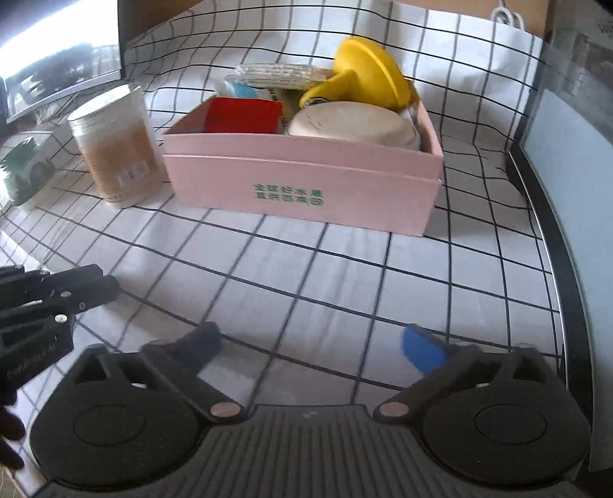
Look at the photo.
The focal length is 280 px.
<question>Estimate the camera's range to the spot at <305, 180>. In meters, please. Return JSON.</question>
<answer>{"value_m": 0.193}</answer>
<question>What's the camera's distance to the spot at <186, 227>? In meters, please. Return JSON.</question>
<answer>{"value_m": 0.217}</answer>
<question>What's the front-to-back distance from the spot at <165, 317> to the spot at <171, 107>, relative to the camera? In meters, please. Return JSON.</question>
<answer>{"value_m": 0.175}</answer>
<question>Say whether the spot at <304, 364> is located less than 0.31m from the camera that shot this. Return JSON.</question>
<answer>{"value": true}</answer>
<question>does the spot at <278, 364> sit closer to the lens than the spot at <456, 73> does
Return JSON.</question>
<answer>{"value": true}</answer>
